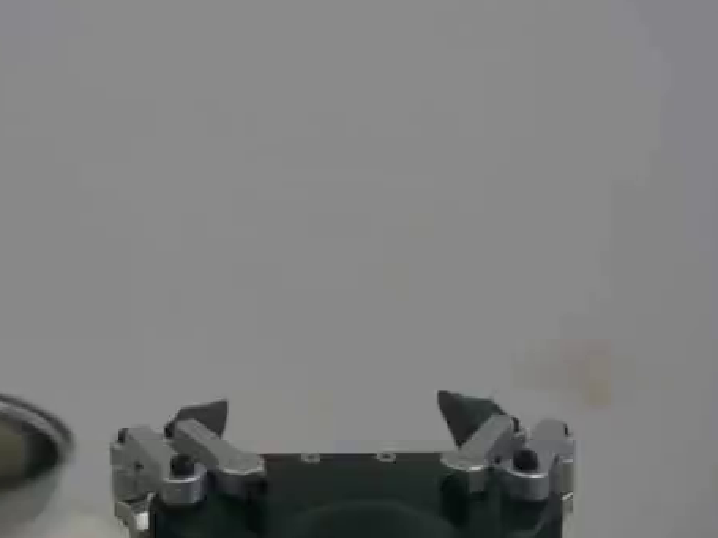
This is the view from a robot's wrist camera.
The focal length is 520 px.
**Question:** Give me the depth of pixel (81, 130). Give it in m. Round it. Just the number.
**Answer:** 0.58

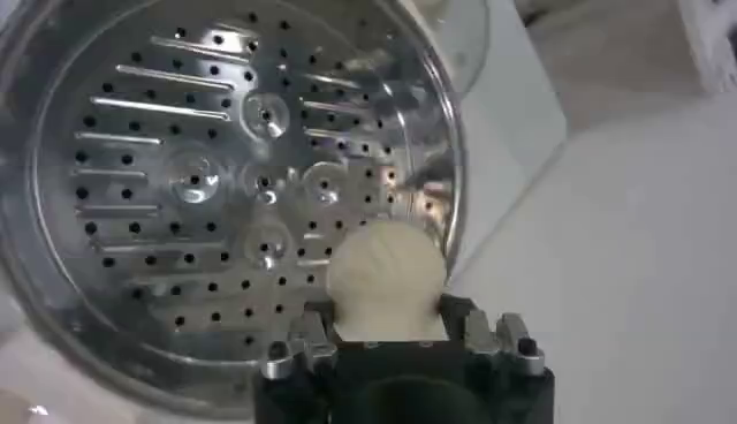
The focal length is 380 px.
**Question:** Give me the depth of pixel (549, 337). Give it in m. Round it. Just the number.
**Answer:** 0.42

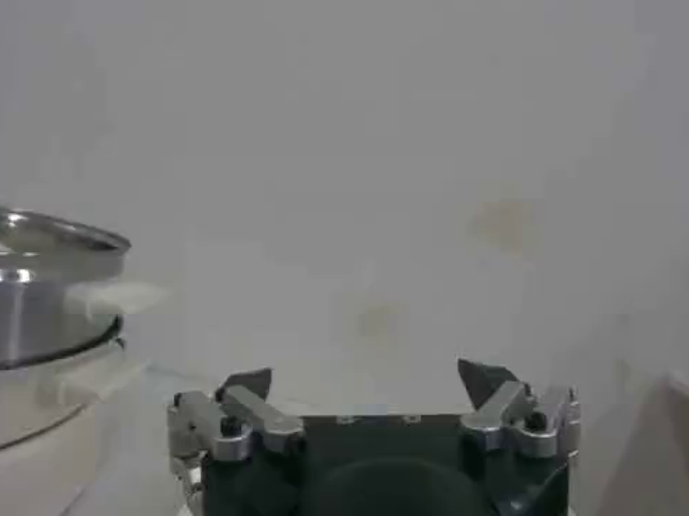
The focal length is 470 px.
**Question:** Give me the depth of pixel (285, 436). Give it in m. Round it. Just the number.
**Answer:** 0.12

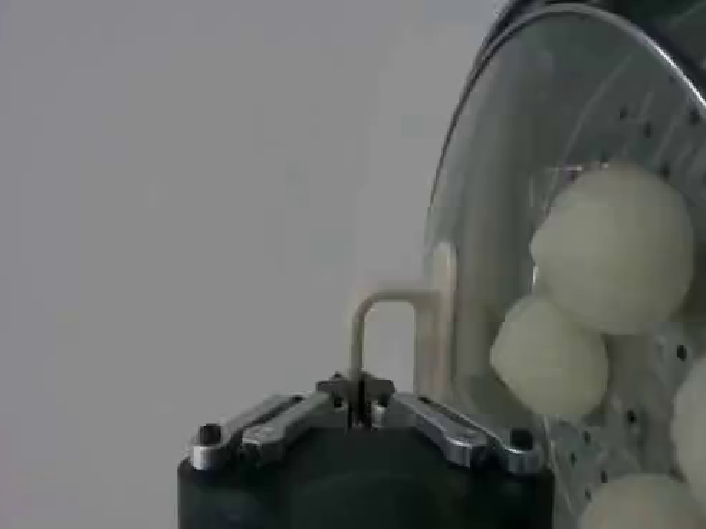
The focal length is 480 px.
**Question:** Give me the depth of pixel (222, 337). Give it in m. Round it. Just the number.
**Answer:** 0.50

